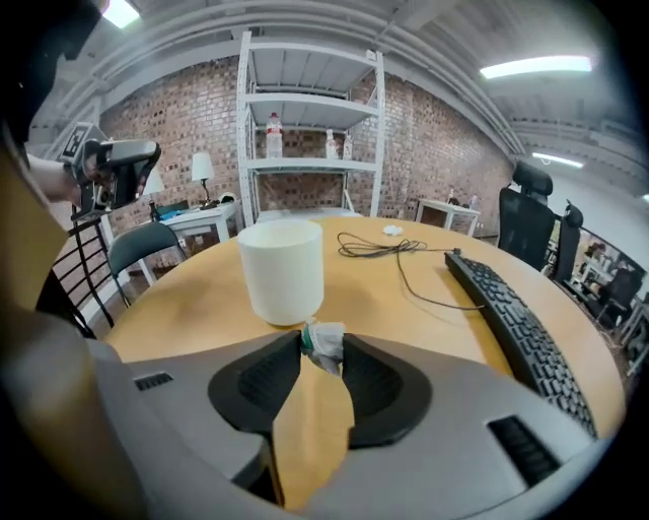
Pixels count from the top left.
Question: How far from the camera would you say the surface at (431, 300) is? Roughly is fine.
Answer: 18 cm

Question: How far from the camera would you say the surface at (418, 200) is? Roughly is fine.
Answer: 181 cm

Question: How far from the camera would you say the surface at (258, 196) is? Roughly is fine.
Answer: 139 cm

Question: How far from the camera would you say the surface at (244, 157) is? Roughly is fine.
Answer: 73 cm

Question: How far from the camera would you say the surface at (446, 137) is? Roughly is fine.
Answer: 144 cm

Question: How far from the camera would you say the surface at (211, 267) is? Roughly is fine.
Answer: 25 cm

